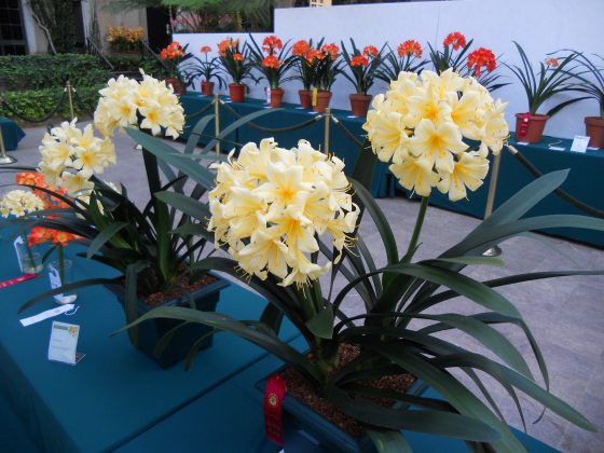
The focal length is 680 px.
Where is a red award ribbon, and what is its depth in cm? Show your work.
Pixel: (274, 409)
Edges: (273, 441), (275, 374)
Size in the image = √((275 − 273)² + (441 − 374)²) = 67 px
Real size ≈ 13.0 cm
Depth = focal length × real size / size in the image = 680 × 13.0 / 67 = 131.9 cm
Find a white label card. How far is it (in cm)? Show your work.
Pixel: (64, 342)
Edges: (62, 361), (65, 323)
Size in the image = √((65 − 62)² + (361 − 323)²) = 38 px
Real size ≈ 9.3 cm
Depth = focal length × real size / size in the image = 680 × 9.3 / 38 = 166.4 cm
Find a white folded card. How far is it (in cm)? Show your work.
Pixel: (46, 314)
Edges: (21, 323), (73, 305)
Size in the image = √((73 − 21)² + (323 − 305)²) = 55 px
Real size ≈ 14.8 cm
Depth = focal length × real size / size in the image = 680 × 14.8 / 55 = 183.0 cm
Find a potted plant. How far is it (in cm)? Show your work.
Pixel: (125, 221)
Edges: (101, 90), (173, 364)
Size in the image = √((173 − 101)² + (364 − 90)²) = 283 px
Real size ≈ 69.3 cm
Depth = focal length × real size / size in the image = 680 × 69.3 / 283 = 166.5 cm
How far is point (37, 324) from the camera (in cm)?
177.2
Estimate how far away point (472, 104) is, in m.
1.19
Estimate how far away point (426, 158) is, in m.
1.19
